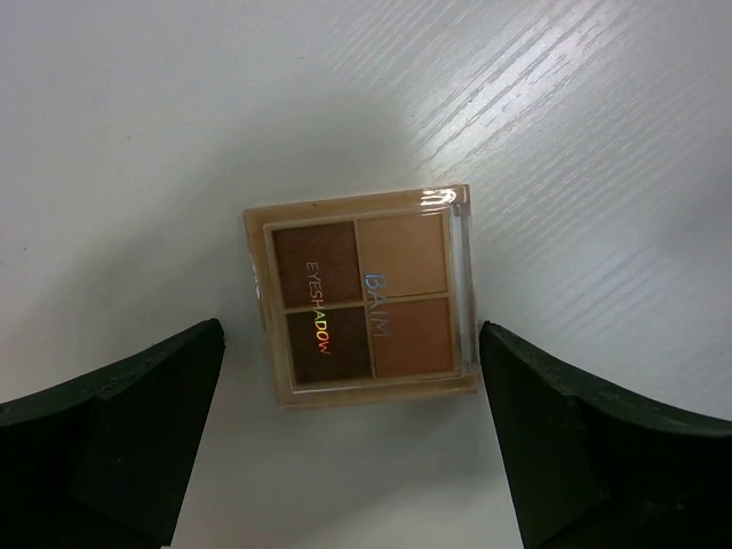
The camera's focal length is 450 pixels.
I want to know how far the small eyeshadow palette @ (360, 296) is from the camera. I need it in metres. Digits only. 0.136
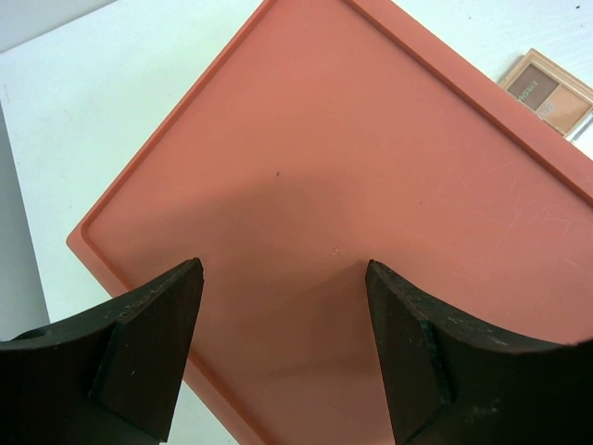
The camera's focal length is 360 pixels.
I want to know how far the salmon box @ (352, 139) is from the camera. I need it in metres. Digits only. 0.153
